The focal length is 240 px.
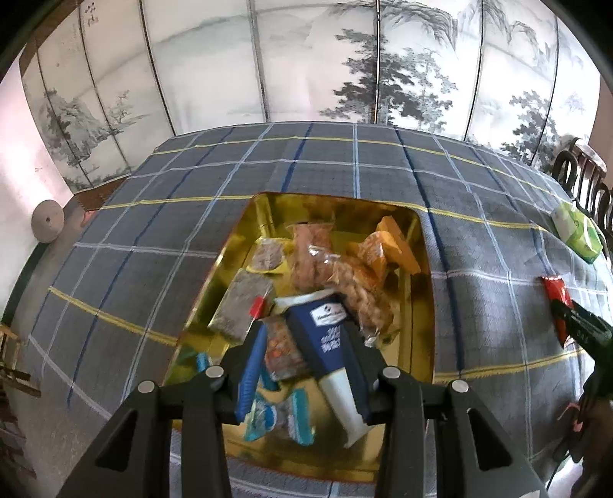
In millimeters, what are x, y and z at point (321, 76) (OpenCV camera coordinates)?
(79, -766, 728)

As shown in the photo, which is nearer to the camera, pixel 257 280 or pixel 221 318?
pixel 221 318

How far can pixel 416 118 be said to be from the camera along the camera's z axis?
79.8 centimetres

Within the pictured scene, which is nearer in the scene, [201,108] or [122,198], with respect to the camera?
[122,198]

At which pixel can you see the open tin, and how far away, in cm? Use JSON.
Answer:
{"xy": [423, 307], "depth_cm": 17.2}

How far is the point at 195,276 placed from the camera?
245mm

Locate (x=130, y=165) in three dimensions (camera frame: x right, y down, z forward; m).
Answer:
(-1.102, -0.635, 1.109)

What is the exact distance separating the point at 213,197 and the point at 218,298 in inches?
7.92

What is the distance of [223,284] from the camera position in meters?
0.199

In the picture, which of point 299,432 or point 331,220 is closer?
point 299,432

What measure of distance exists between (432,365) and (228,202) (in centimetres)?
31.3

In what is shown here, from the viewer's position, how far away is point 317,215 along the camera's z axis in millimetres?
251

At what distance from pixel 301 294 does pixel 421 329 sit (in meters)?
0.108

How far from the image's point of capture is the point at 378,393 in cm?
7.0

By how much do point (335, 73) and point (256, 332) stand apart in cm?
101.4

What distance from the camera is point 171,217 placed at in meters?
0.314

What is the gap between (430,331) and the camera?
0.147 meters

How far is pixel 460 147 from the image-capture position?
42.8 centimetres
